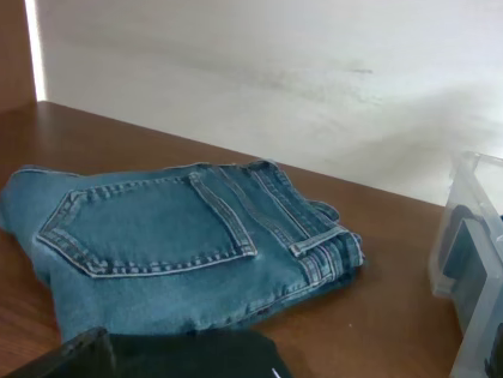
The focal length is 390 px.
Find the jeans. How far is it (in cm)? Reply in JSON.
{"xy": [176, 250], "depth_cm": 31.0}
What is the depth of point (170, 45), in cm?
59.6
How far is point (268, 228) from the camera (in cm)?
36.8
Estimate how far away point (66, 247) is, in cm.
27.0
